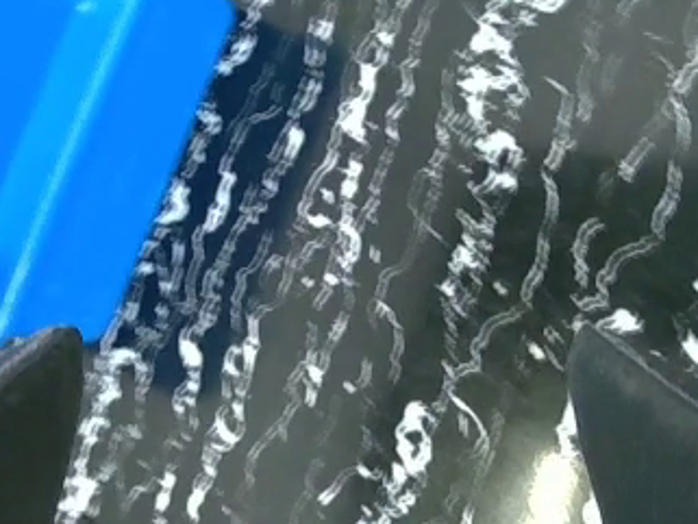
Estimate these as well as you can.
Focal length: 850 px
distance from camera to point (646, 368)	119 mm
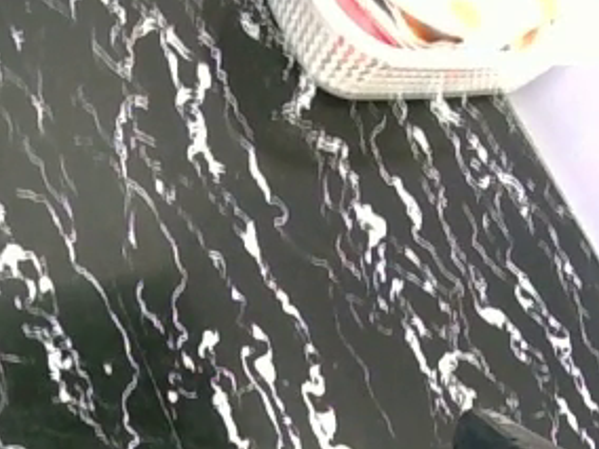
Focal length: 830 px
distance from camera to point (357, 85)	780 mm
